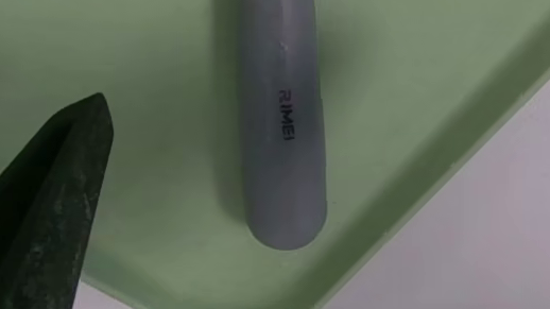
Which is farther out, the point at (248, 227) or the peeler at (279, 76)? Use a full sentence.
Comparing how far the point at (248, 227) and the peeler at (279, 76) are from the camera, the farther is the point at (248, 227).
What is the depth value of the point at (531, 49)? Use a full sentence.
The point at (531, 49) appears at a camera distance of 189 mm.
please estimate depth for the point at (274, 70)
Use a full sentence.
The point at (274, 70) appears at a camera distance of 167 mm.
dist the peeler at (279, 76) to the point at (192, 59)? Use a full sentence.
A string stretched from the peeler at (279, 76) to the point at (192, 59) would measure 30 mm.
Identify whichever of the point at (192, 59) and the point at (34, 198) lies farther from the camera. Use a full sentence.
In terms of distance to the camera, between the point at (192, 59) and the point at (34, 198) the larger belongs to the point at (192, 59).
